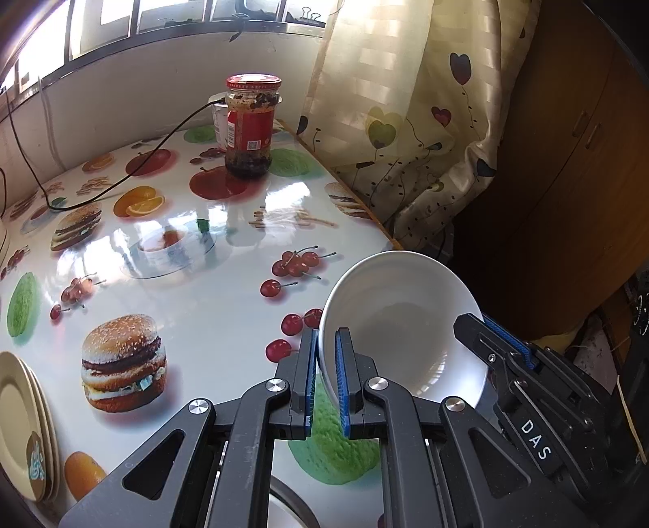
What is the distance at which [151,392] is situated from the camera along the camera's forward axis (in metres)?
0.142

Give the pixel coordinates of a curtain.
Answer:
(406, 122)

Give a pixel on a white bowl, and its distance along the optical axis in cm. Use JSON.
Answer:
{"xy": [400, 325], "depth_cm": 15.9}

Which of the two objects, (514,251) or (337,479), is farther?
(514,251)

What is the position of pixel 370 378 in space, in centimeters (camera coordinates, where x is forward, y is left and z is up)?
(8.1, -1.7, -3.7)

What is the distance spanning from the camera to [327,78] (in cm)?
34.9

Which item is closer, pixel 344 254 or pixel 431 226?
pixel 344 254

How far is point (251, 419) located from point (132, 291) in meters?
0.202

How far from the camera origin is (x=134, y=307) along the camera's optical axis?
177 mm

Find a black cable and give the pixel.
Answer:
[122,179]

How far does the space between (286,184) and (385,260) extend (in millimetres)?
221

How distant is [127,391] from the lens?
13.5 cm

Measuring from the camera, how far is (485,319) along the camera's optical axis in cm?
14.1

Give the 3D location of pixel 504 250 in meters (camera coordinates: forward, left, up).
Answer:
(0.685, -0.621, 0.076)

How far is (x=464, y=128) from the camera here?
39.2cm

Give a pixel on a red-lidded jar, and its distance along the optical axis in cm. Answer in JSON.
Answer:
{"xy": [250, 126], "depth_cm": 25.0}

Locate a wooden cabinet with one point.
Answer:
[568,183]

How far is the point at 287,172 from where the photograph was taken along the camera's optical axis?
0.336 m

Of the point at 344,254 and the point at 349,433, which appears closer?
the point at 349,433

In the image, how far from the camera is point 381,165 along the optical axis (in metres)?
0.427

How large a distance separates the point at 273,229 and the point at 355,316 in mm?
155

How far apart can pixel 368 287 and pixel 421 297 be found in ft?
0.134
